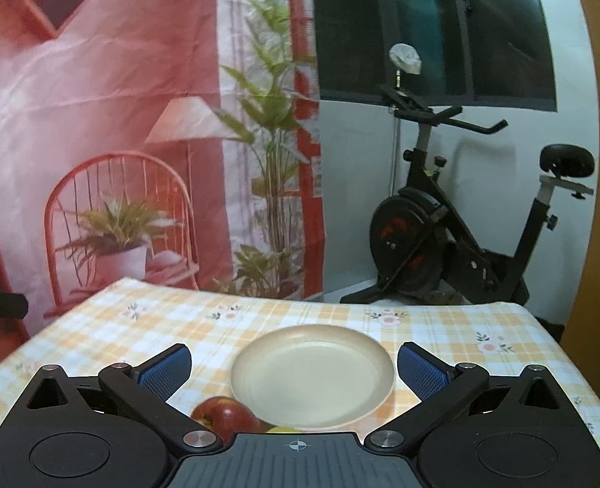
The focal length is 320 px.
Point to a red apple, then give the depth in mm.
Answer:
(223, 416), 239 mm

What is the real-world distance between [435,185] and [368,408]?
1130 millimetres

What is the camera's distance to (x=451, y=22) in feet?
4.344

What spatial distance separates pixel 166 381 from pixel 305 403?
264 millimetres

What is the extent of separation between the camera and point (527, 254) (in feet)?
2.940

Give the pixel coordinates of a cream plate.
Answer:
(308,330)

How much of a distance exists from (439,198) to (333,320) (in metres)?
0.947

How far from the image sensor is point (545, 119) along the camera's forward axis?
0.933 m

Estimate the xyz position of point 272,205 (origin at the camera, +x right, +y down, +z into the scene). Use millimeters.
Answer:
(-88, -125, 1024)

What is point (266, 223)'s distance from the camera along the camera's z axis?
102.0cm

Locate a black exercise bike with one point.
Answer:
(457,237)

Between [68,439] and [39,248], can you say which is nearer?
[68,439]

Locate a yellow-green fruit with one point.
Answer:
[285, 430]

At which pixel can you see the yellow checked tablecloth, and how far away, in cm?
(95, 339), 44.7 cm

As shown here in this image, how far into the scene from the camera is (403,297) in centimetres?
153.5

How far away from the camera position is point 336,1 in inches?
57.38

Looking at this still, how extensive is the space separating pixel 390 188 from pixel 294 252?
0.871 m

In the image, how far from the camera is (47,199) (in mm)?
566

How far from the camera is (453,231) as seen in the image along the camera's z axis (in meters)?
1.184

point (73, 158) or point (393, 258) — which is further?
point (393, 258)

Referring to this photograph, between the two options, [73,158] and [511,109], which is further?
[511,109]

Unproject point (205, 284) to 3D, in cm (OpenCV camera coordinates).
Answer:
(-28.4, 11.9, 91.8)
